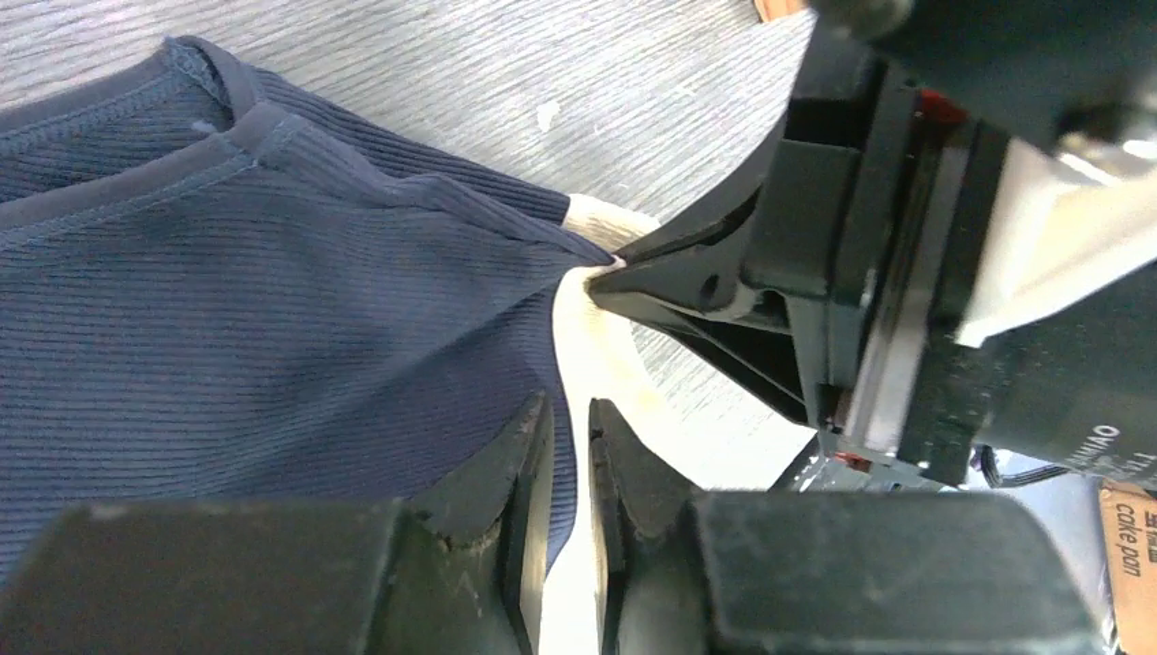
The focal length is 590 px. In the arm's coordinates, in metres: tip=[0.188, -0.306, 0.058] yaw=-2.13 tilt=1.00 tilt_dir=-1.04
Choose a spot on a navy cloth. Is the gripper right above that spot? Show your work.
Navy cloth: pixel (279, 276)
Where the gripper would land: (568, 401)
Offset right in the image: about -0.061 m
Offset up in the image: about 0.031 m
Image right, in the arm's axes = (cos(yaw), sin(yaw)) = (cos(-2.13), sin(-2.13)) = (-0.531, -0.848)
Image up, in the arm's axes = (-sin(yaw), cos(yaw)) = (0.848, -0.531)
Move = offset right * image right + offset up * image up = -0.061 * (-0.531, -0.848) + 0.031 * (0.848, -0.531) = (0.059, 0.035) m
Goal = tip + move = (0.188, -0.306) + (0.059, 0.035) = (0.247, -0.271) m
Length of the move = sqrt(0.059^2 + 0.035^2) = 0.069 m
Lined up (within 0.02 m)? 0.069 >= 0.02, so no
